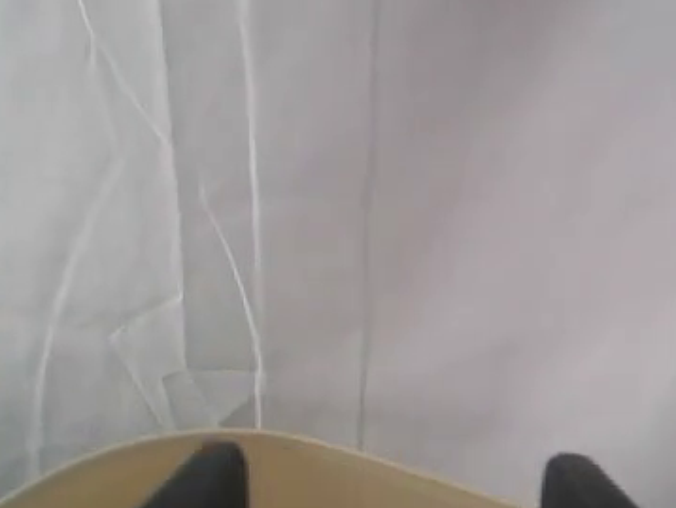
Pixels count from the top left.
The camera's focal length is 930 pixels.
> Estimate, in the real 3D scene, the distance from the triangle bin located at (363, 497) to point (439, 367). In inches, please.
Close to 4.8 in.
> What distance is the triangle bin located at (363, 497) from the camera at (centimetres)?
Looks like 26.8 cm.
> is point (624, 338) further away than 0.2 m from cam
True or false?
true
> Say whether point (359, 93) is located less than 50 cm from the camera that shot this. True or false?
true
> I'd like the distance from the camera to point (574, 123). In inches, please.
Around 12.6 in.
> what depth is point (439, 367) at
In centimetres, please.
Looks like 38.2 cm.
